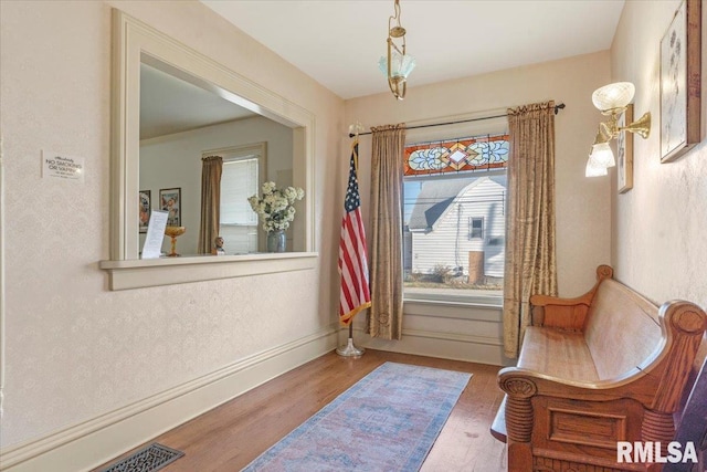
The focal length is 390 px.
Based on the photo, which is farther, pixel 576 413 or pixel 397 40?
pixel 397 40

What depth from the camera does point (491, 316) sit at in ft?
11.7

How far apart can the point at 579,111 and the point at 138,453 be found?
398cm

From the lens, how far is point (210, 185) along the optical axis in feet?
15.6

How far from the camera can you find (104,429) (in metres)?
2.01

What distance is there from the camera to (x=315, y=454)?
2.06 m

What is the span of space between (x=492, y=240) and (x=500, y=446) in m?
1.95

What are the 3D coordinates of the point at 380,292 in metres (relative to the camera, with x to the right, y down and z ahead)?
(0.28, 0.58, 3.94)

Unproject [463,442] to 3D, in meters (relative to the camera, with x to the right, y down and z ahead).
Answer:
(0.62, 1.17, 2.19)

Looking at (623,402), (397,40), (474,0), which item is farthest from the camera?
(397,40)

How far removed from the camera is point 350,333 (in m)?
3.99

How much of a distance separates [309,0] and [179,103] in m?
2.21

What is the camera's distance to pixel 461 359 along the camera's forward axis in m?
3.70

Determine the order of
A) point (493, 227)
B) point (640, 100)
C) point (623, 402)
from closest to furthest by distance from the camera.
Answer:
point (623, 402) < point (640, 100) < point (493, 227)

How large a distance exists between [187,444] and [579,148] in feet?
11.8

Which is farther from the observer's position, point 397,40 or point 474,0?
point 397,40

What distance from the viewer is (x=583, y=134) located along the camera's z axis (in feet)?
10.7

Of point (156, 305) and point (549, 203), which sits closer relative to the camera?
point (156, 305)

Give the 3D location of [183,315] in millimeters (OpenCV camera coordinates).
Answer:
(-1090, 511, 2479)

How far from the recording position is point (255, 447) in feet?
7.02

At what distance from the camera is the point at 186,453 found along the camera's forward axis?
81.7 inches

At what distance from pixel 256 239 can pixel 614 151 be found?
360 cm

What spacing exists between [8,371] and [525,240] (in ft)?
11.4
